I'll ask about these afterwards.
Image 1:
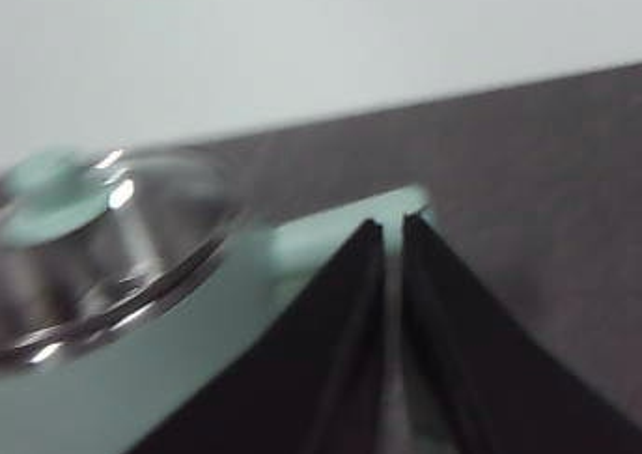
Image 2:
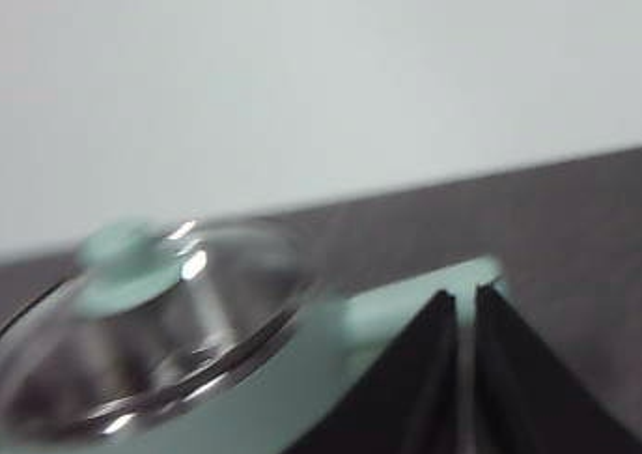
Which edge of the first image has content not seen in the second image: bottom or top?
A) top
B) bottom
B)
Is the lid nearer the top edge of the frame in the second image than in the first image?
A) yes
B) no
B)
